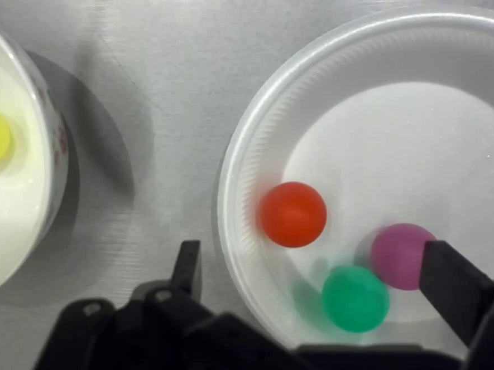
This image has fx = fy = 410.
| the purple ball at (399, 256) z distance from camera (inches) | 9 |
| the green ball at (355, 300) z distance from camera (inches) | 9 |
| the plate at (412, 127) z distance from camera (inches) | 10 |
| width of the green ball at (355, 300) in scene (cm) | 4 |
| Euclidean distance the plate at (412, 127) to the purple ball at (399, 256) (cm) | 8 |
